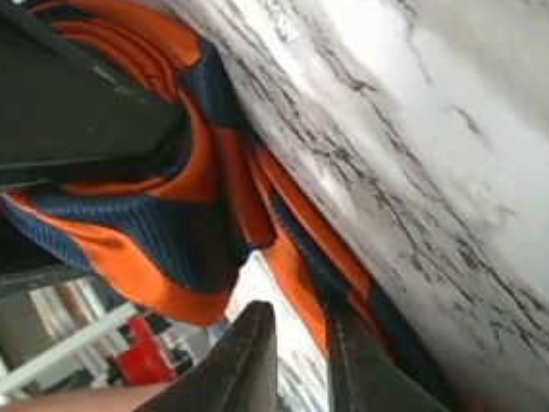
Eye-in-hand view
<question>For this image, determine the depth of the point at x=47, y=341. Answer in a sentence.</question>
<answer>Measured from the camera, the point at x=47, y=341 is 2333 mm away.</answer>
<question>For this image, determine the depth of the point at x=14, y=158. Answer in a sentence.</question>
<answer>Measured from the camera, the point at x=14, y=158 is 135 mm away.</answer>
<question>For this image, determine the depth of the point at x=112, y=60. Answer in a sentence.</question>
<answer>Measured from the camera, the point at x=112, y=60 is 150 mm away.</answer>
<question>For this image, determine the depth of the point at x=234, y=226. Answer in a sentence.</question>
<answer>Measured from the camera, the point at x=234, y=226 is 149 mm away.</answer>
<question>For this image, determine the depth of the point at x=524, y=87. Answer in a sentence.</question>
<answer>Measured from the camera, the point at x=524, y=87 is 63 mm away.</answer>
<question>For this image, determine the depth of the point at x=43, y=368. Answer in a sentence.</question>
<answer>Measured from the camera, the point at x=43, y=368 is 2238 mm away.</answer>
